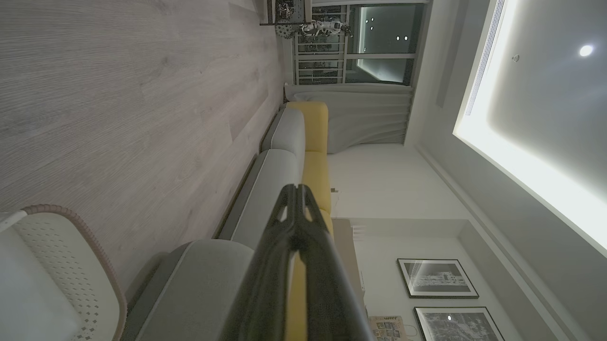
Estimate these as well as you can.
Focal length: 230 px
Question: Roughly how much farther back than the spot at (213,20) is the spot at (404,106) (cm)? A rough figure will do.
Answer: about 264 cm

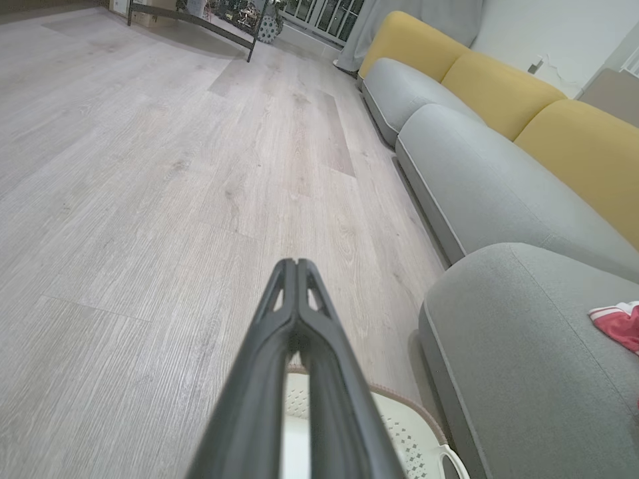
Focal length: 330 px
Question: Roughly how much farther back than the spot at (507,260) is the spot at (590,118) (cm)? A rough figure will do.
Answer: about 84 cm

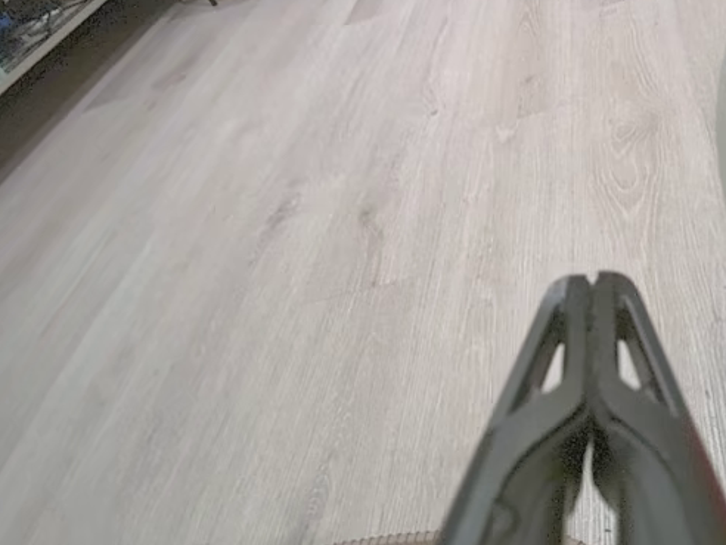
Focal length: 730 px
Question: Roughly how much farther back than the spot at (610,45) is the spot at (27,89) (cm)? A rough figure will do.
Answer: about 132 cm

